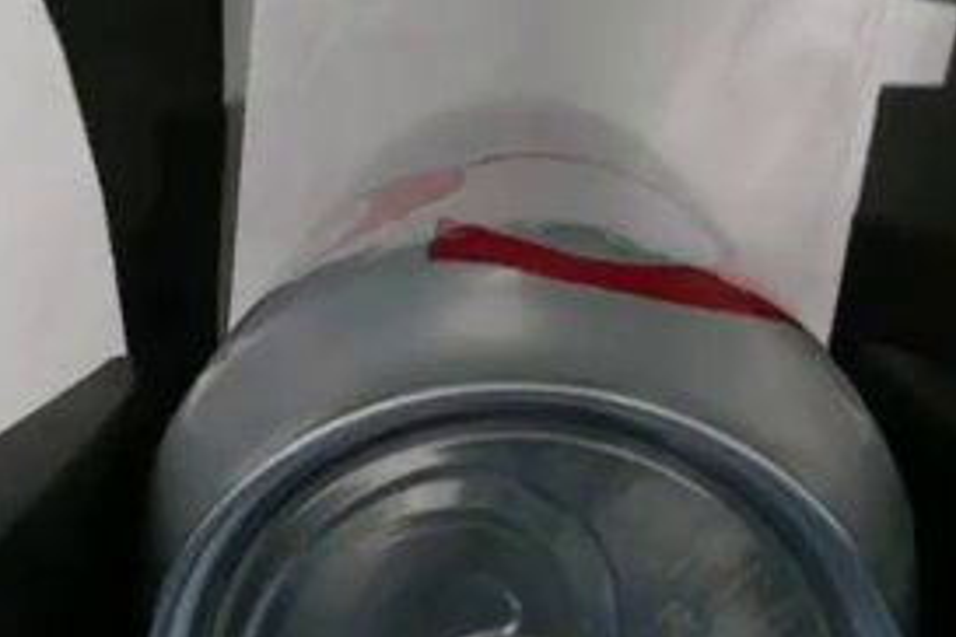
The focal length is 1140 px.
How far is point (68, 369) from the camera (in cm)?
26.2
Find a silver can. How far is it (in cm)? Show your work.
Position in the image: (537, 547)
Endpoints: (155, 486), (898, 486)
Span in the image = 898 − 155 = 743 px
True span ≈ 5.5 cm
Distance from the camera = focal length × true span ÷ span in the image = 1140 × 5.5 ÷ 743 = 8.4 cm
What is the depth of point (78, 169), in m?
0.27
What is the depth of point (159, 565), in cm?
8.4
